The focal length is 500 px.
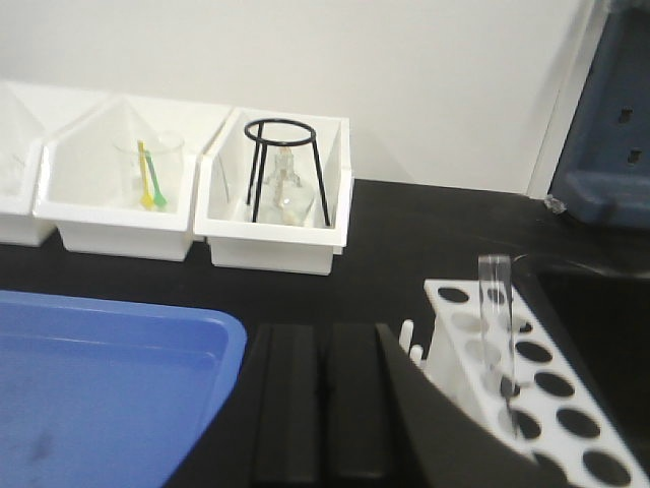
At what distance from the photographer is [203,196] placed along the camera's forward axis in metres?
0.502

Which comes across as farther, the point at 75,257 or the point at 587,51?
the point at 587,51

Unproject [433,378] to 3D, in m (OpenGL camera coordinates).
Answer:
(0.082, -0.115, -0.388)

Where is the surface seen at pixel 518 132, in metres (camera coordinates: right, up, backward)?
(0.279, 0.140, -0.736)

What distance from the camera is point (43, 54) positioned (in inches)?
28.00

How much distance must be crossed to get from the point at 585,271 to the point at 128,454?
1.722 feet

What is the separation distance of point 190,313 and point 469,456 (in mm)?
384

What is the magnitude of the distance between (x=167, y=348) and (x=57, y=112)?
1.408ft

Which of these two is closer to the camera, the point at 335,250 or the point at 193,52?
the point at 335,250

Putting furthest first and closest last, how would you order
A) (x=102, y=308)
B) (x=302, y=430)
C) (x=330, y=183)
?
(x=330, y=183) > (x=102, y=308) > (x=302, y=430)

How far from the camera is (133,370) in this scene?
40.9cm

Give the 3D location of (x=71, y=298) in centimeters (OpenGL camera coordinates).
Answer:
(-21.6, -5.9, -43.2)

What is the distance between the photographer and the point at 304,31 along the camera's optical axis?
67.9cm

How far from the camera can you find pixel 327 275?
54.5cm

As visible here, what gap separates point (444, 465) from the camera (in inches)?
2.62

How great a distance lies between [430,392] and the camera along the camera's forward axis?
86mm

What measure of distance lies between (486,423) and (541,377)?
0.055 meters

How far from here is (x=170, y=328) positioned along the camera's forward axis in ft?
1.393

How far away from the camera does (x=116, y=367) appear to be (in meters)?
0.409

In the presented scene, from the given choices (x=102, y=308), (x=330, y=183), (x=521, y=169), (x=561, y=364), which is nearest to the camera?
(x=561, y=364)

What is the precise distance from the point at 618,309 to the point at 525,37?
0.365 m

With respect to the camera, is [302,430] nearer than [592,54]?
Yes

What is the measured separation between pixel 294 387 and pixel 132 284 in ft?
1.505
